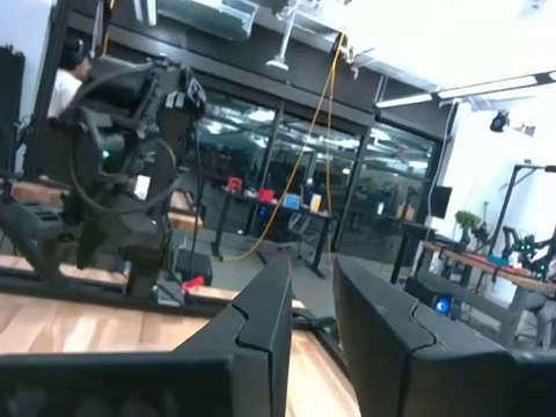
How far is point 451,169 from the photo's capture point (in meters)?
4.786

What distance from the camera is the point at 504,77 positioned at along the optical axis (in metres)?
3.383

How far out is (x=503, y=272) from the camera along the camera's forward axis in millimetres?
2804

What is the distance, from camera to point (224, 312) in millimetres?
73

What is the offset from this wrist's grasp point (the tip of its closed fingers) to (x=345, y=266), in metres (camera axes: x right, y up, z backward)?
(0.004, 0.003, 0.013)

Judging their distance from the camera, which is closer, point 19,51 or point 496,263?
point 496,263

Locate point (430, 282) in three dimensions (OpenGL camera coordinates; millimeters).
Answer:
(1400, -675, -3434)

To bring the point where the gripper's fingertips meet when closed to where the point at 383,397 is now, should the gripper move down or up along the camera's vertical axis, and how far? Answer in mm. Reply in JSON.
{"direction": "down", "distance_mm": 18}

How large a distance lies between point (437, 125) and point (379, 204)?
4.406ft

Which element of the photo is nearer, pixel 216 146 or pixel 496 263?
pixel 496 263

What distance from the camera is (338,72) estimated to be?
15.713 feet

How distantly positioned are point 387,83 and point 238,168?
224.7 centimetres

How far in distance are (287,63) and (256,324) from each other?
4.950 meters

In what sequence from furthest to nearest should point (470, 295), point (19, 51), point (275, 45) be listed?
point (275, 45) > point (19, 51) > point (470, 295)

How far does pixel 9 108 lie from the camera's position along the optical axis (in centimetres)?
329.6

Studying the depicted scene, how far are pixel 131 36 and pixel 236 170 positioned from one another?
1954 millimetres

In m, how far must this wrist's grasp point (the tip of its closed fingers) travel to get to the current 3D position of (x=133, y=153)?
0.412

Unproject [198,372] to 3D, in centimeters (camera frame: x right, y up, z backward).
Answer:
(-0.7, -1.5, -3.5)

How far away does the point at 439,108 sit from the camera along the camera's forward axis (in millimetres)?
5051

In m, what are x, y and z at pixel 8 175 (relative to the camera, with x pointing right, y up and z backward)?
(-1.142, 0.140, -1.611)

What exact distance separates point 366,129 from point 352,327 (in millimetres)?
5069

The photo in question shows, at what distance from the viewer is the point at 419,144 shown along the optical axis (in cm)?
503.7

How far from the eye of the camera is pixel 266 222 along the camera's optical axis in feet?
15.373

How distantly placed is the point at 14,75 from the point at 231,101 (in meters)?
2.174

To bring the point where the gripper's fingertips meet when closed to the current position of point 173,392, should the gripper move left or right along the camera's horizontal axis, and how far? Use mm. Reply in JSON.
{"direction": "left", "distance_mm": 23}

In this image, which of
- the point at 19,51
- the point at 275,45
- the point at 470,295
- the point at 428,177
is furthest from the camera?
the point at 428,177
